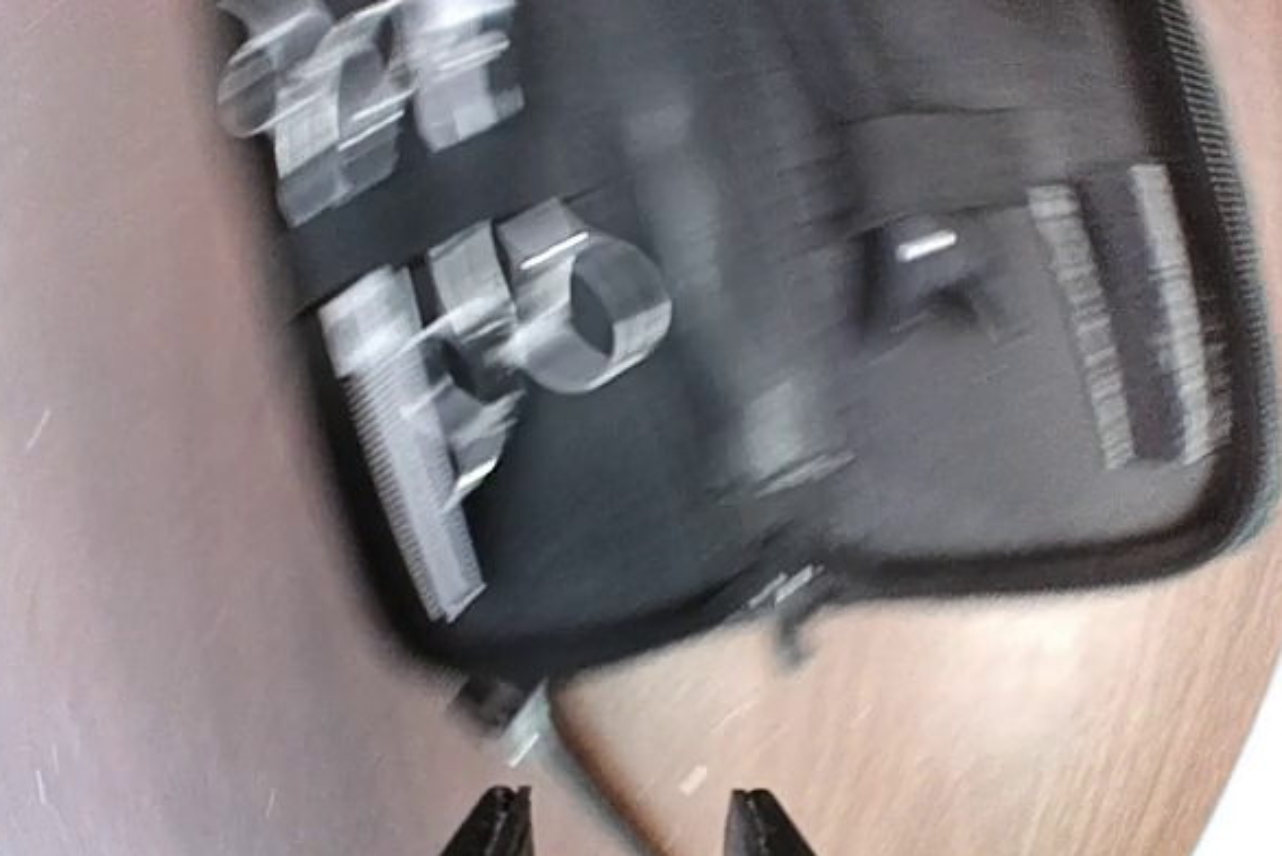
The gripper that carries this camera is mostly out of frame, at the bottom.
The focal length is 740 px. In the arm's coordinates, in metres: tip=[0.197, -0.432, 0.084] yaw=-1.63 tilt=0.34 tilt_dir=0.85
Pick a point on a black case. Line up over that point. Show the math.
Black case: at (979, 64)
Where the gripper would land: (716, 613)
Offset right in the picture ≈ 0.049 m
Offset up in the picture ≈ 0.114 m
Picture right, in the arm's axes = (cos(yaw), sin(yaw)) = (cos(-1.63), sin(-1.63)) = (-0.059, -0.998)
Picture up, in the arm's axes = (-sin(yaw), cos(yaw)) = (0.998, -0.059)
Move = offset right * picture right + offset up * picture up = 0.049 * (-0.059, -0.998) + 0.114 * (0.998, -0.059) = (0.111, -0.056) m
Target = tip + move = (0.197, -0.432) + (0.111, -0.056) = (0.308, -0.488) m
Distance to move = sqrt(0.111^2 + (-0.056)^2) = 0.124 m
Lined up before moving (within 0.02 m)? 0.124 >= 0.02, so no
